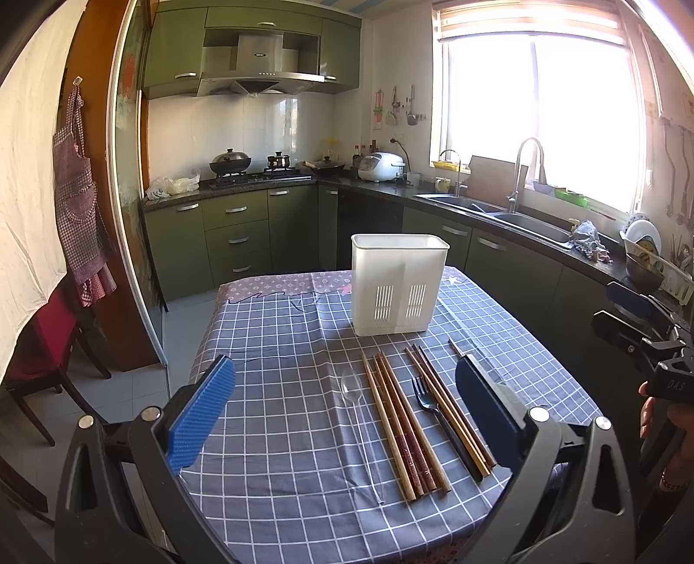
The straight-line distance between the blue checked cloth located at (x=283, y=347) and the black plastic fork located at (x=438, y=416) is 250 mm.
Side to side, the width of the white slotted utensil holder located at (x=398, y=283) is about 138 mm.
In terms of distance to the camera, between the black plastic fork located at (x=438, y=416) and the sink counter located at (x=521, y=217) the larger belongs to the sink counter.
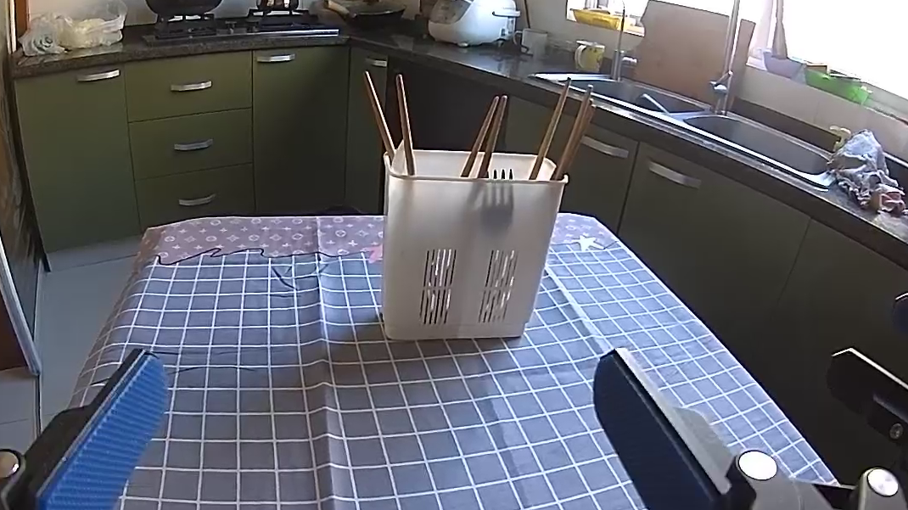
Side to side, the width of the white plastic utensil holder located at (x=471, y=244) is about 135 mm.
